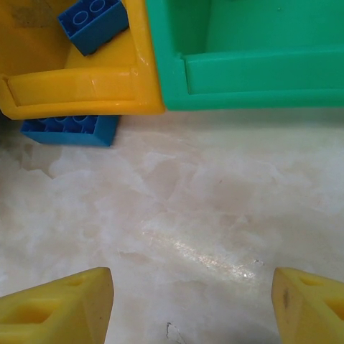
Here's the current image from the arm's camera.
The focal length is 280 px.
In the end effector's frame, what is the left/right and up/down move toward the orange-yellow bin at 77,86? Report lengths in inches. Digits only. Count left and up as positive.
(2.7, 1.8)
Please say if the green bin at 284,68 is on the left or right of the tool.
right
Tell the distance of the fingers tips to the blue lego at 69,129. Report lengths in inches. Digits only.
5.8
Forward gap along the tool axis between gripper tips and the orange-yellow bin at 77,86? Report lengths in inches. Digits only.
4.3
How far must you still advance to be level with the green bin at 284,68? Report lengths in inches. Digits only.
2.9
